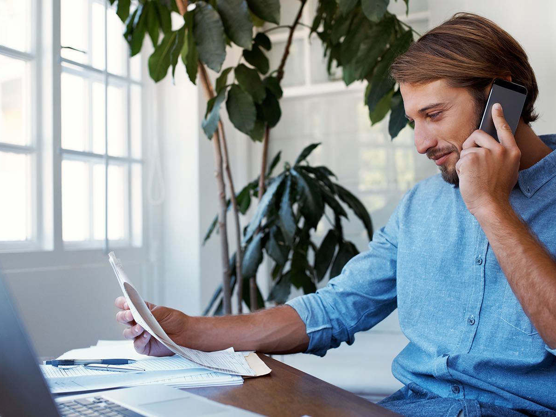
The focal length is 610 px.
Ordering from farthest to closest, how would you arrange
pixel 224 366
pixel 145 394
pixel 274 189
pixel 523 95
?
pixel 274 189, pixel 523 95, pixel 224 366, pixel 145 394

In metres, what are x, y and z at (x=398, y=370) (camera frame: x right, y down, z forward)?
(0.26, 0.35, 1.29)

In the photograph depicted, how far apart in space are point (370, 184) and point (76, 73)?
56.2 inches

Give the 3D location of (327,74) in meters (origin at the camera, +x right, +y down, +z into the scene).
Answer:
(0.25, -0.67, 3.03)

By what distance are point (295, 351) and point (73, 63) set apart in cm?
171

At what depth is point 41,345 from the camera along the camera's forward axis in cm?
222

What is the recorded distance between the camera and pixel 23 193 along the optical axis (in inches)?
90.3

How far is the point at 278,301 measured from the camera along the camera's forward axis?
211 cm

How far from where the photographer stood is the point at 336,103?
3030 millimetres

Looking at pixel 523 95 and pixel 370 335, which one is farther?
pixel 370 335

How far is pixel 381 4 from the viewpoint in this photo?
66.4 inches

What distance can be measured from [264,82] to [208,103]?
0.21m

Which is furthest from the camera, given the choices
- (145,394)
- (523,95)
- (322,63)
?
(322,63)

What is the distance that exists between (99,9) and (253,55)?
0.96 m

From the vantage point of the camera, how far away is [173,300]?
2.95 m

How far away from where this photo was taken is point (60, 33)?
2354 millimetres

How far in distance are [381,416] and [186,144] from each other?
7.57 ft

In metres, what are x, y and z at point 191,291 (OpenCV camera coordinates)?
(-0.42, 0.40, 2.91)

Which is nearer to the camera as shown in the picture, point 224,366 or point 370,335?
point 224,366

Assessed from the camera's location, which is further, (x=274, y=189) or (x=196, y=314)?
(x=196, y=314)

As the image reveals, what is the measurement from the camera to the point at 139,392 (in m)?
0.85

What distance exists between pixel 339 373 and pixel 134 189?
1303mm

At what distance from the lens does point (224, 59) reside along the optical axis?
1.81 meters
